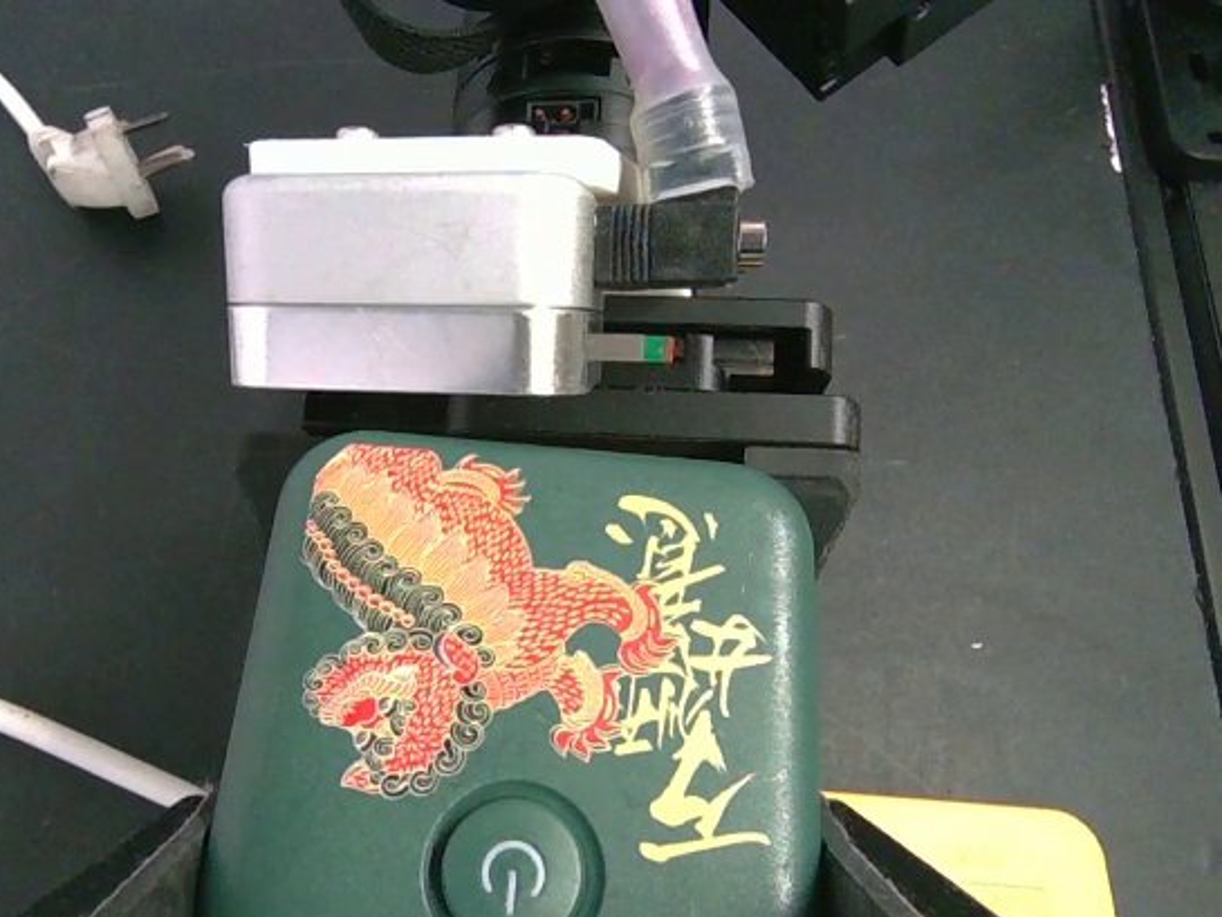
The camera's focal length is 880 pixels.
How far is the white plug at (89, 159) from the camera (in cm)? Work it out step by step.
Actual size ~ 4.1 cm
Edge pixels: (35, 153), (164, 168)
Size in the image = sqrt((164 - 35)**2 + (168 - 153)**2) = 130 px
Depth = focal length * actual size / size in the image = 880 * 4.1 / 130 = 27.8 cm
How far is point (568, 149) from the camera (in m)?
0.101
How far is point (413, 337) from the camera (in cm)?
9.9
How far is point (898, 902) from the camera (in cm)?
7.3
